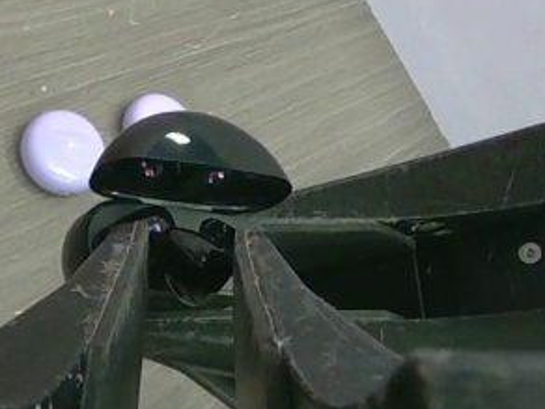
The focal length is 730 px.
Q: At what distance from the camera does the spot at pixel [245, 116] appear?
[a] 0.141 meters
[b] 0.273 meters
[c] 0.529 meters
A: c
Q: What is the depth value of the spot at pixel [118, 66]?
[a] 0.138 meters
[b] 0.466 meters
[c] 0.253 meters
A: b
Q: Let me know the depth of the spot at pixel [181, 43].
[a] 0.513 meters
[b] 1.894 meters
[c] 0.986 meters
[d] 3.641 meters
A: a
